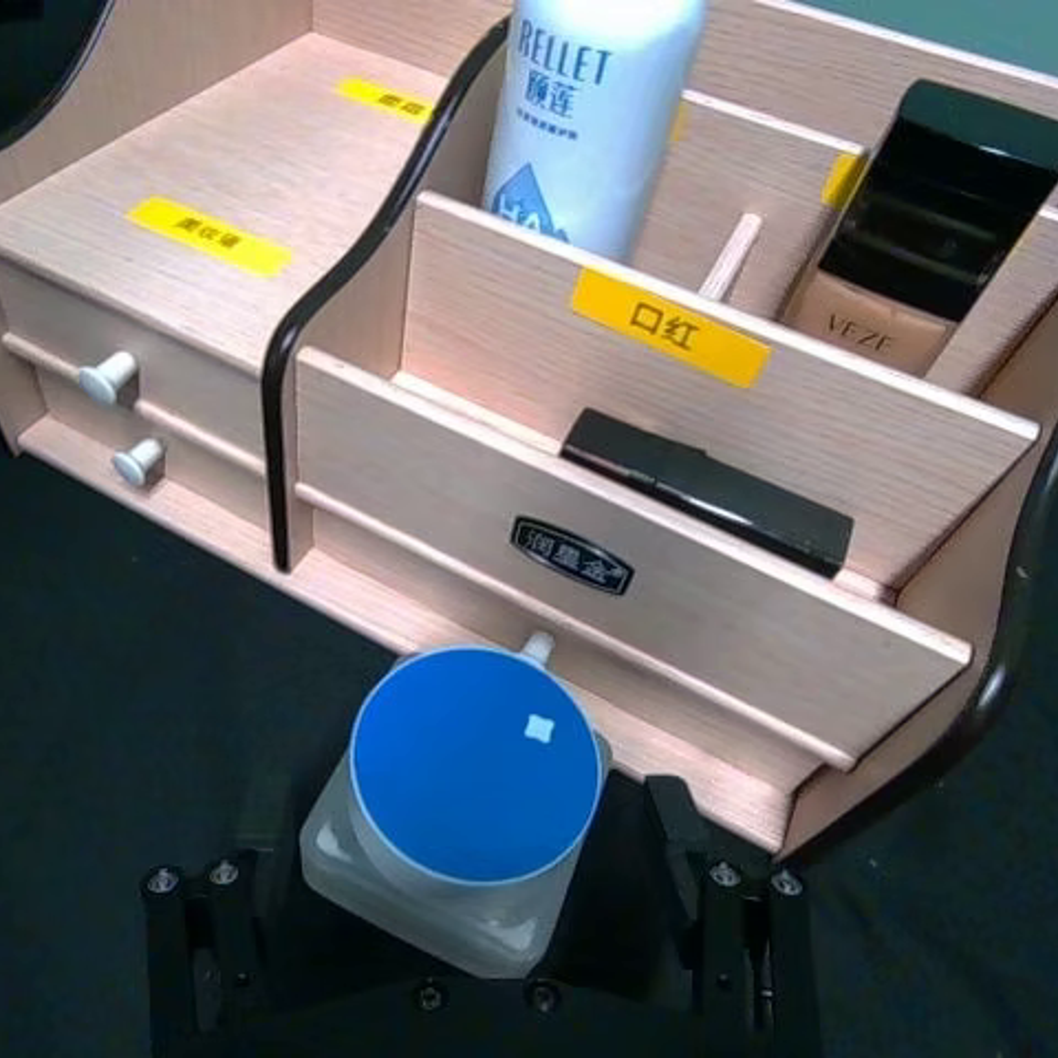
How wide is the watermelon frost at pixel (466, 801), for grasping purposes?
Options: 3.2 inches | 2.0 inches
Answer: 2.0 inches
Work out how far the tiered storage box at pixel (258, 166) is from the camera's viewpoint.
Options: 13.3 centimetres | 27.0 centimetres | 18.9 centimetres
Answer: 27.0 centimetres
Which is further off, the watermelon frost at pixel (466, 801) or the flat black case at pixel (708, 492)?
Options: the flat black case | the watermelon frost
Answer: the flat black case
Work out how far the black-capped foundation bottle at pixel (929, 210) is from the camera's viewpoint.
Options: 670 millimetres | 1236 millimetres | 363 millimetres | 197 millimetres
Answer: 197 millimetres
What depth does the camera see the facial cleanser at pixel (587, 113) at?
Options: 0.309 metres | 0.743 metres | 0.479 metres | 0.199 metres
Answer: 0.199 metres
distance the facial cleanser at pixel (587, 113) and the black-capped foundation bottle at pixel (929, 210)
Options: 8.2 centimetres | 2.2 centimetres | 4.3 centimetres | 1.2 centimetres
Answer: 8.2 centimetres
